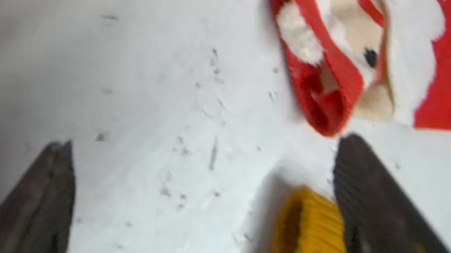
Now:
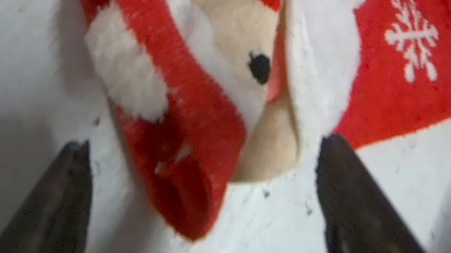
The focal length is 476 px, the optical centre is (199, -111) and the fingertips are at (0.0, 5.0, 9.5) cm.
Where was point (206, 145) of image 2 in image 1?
[342, 86]
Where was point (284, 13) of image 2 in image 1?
[386, 30]
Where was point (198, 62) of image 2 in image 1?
[336, 44]
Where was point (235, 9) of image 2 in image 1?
[357, 21]
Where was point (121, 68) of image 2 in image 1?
[297, 35]
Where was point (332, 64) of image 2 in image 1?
[416, 69]
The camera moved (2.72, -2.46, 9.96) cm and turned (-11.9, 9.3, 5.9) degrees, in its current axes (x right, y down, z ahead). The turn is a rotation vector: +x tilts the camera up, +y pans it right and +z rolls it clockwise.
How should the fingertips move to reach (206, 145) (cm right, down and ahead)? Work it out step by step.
In image 1: (342, 86)
Lens distortion: small
With the camera's turn undone = (342, 86) rotated by (11.9, -9.3, -5.9) degrees = (268, -37)
Parallax in y = -37 - 145 = -182 px
Pixels from centre = -37 - (-111) = 74 px
Depth = (focal length * move down - pixels from centre * move ahead) / parallax = (476 * (-2.46) - 74 * 9.96) / (-182) = (-1170.96 - 737.04) / (-182) = -1908 / (-182) = 10.5 cm
Right of the camera ~ 0.1 cm
Down from the camera ~ 5.3 cm
Offset = (right, down, depth) - fingertips = (0.1, 5.3, 10.5) - (0.0, 5.0, 9.5) = (0.1, 0.3, 1.0) cm
Between the fingers? maybe
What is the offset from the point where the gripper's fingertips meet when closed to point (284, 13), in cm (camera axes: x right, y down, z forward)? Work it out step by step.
In image 1: (386, 30)
Lens distortion: small
With the camera's turn undone = (386, 30) rotated by (11.9, -9.3, -5.9) degrees = (304, -91)
Parallax in y = -91 - 13 = -104 px
Pixels from centre = -91 - (-111) = 20 px
Depth = (focal length * move down - pixels from centre * move ahead) / parallax = (476 * (-2.46) - 20 * 9.96) / (-104) = (-1170.96 - 199.2) / (-104) = -1370.16 / (-104) = 13.2 cm
Right of the camera ~ 2.4 cm
Down from the camera ~ 3.2 cm
Offset = (right, down, depth) - fingertips = (2.4, 3.2, 13.2) - (0.0, 5.0, 9.5) = (2.4, -1.8, 3.7) cm
Between the fingers? no
